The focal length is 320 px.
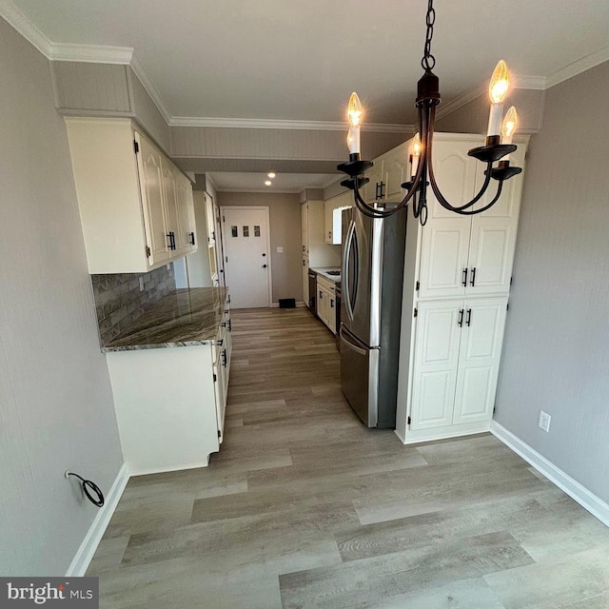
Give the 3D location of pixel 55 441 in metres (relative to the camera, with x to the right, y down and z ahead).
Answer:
(-1.11, 0.61, 1.43)

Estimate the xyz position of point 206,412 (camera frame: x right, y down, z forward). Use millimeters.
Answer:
(-657, 721, 2150)

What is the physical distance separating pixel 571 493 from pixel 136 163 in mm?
3185

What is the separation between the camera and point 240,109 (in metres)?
2.33

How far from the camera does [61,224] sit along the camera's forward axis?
158 cm

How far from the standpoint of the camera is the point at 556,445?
205 cm

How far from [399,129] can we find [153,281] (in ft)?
8.66

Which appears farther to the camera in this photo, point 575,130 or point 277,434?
point 277,434

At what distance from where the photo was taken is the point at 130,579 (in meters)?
1.49

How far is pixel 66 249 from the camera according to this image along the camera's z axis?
1.60 m

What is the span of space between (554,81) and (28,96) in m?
2.73

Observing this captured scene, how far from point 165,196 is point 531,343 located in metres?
2.80

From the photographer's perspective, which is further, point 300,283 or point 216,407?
point 300,283

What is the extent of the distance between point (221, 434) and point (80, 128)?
202cm

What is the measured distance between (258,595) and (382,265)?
1.96 m

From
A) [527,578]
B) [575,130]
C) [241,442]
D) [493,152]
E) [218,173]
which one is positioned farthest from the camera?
[218,173]

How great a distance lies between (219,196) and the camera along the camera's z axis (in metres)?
6.29

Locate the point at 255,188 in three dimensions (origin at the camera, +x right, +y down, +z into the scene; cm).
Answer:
(-95, -223, 621)

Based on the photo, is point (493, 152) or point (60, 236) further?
point (60, 236)

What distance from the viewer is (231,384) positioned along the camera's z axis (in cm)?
335

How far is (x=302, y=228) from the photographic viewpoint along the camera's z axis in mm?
6613

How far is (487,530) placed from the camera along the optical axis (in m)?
1.71

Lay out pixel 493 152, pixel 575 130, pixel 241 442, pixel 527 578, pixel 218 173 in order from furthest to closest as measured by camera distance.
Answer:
pixel 218 173, pixel 241 442, pixel 575 130, pixel 527 578, pixel 493 152
